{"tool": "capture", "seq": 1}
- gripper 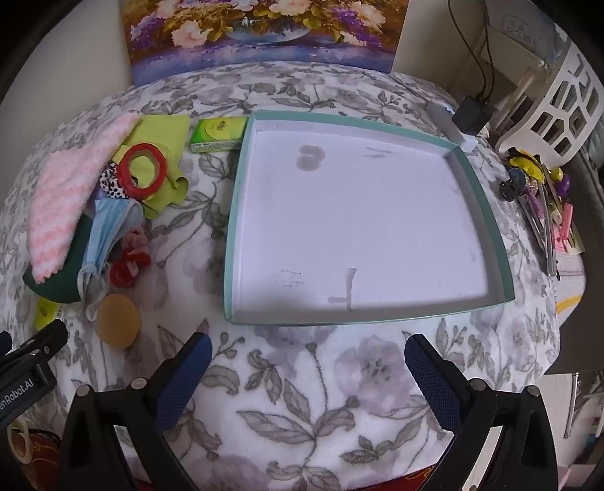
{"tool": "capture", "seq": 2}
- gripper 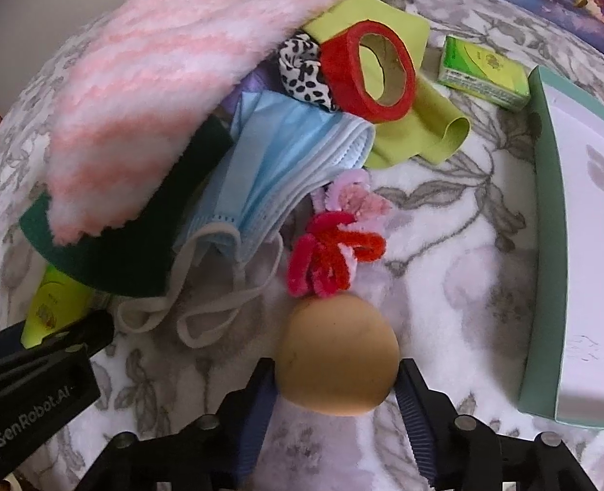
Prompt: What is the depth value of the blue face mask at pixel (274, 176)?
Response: 121 mm.

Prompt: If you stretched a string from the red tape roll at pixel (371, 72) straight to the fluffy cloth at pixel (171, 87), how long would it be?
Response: 103 mm.

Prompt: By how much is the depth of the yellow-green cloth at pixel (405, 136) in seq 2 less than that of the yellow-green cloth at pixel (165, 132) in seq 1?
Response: 66 mm.

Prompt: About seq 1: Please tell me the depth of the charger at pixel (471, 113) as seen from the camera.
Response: 240 mm.

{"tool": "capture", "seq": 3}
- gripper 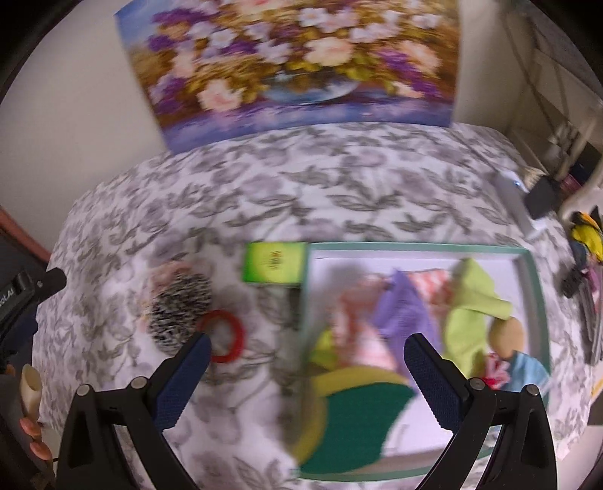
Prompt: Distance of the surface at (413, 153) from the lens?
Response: 312 mm.

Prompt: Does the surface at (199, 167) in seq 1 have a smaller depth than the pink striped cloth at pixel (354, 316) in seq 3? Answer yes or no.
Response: No.

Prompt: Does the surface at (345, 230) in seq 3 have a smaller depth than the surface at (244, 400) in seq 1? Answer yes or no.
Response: No.

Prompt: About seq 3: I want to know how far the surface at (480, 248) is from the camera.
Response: 211 mm.

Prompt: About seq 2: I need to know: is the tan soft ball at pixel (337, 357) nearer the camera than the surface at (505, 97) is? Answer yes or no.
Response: Yes.

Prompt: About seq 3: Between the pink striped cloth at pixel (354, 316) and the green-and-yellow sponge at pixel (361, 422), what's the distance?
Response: 90 mm.

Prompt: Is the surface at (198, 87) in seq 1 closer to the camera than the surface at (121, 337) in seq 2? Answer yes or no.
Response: No.

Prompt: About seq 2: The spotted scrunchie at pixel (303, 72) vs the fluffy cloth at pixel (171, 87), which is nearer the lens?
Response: The fluffy cloth.

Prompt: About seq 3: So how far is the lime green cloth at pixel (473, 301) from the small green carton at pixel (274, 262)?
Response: 206 mm.

